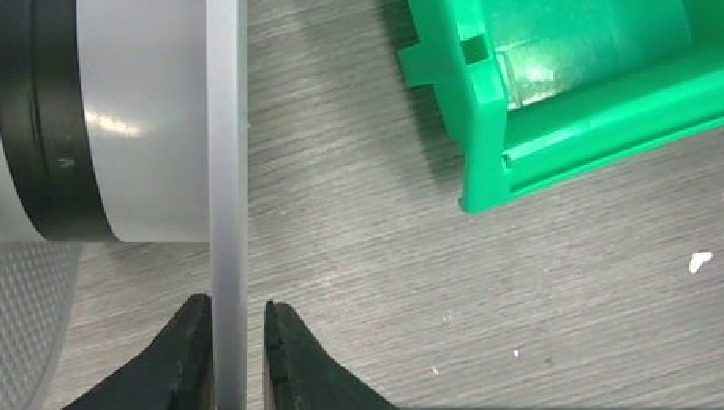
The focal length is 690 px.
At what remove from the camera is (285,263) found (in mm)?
276

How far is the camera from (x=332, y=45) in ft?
0.881

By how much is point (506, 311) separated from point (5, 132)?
22.0 centimetres

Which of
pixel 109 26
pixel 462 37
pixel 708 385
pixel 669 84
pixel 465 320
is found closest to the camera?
pixel 109 26

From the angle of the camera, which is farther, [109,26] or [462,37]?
[462,37]

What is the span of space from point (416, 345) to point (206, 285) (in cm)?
9.1

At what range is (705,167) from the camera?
11.80 inches

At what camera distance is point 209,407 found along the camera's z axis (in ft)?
0.381

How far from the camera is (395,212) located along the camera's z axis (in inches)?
11.07

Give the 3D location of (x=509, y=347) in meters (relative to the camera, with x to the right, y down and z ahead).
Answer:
(0.060, 0.060, 0.297)

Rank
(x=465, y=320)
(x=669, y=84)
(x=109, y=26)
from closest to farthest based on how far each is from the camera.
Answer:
(x=109, y=26) → (x=669, y=84) → (x=465, y=320)

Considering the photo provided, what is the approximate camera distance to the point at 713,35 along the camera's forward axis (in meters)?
0.276

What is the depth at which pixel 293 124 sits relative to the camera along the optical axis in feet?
0.885

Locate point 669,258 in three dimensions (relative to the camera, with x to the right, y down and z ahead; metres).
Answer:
(0.124, 0.022, 0.302)

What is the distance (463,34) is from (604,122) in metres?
0.072

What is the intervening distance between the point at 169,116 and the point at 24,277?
0.075 meters

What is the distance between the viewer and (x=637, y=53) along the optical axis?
0.939ft

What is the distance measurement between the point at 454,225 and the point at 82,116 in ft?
0.608

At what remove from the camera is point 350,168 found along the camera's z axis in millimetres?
276

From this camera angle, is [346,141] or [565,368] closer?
[346,141]

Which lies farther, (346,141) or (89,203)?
(346,141)

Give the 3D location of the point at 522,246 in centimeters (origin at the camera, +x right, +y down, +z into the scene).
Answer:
(6.3, 1.7, 29.2)

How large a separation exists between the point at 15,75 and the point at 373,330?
0.194m
